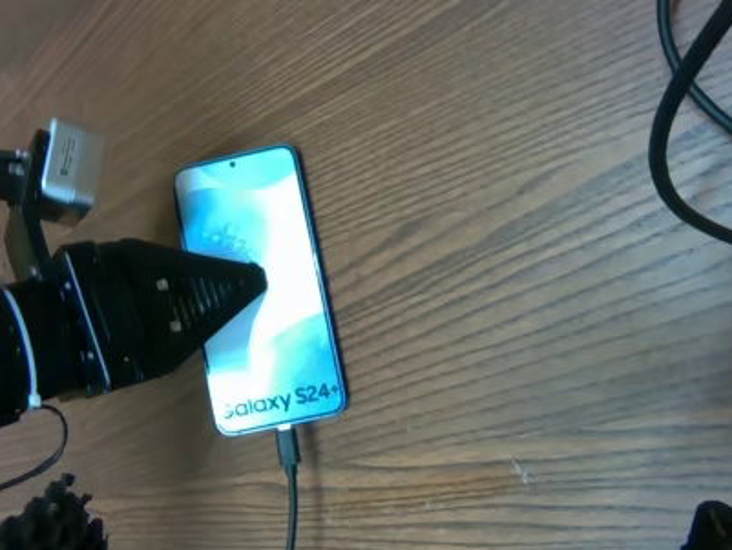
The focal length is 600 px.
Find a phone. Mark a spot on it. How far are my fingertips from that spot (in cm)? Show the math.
Where the fingertips would meet: at (400, 529), depth ≈ 9.5 cm
Phone: at (243, 203), depth ≈ 36.1 cm
Forward = object depth - fingertip depth = 36.1 - 9.5 = 26.6 cm
Right of the fingertips ≈ -9.6 cm
Down from the fingertips ≈ -10.1 cm
Total distance = sqrt(forward^2 + right^2 + down^2) = sqrt(26.6^2 + (-9.6)^2 + (-10.1)^2) = 30.0 cm
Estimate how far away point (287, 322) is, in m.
0.347
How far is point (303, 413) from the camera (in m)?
0.344
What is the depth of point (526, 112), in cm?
28.1
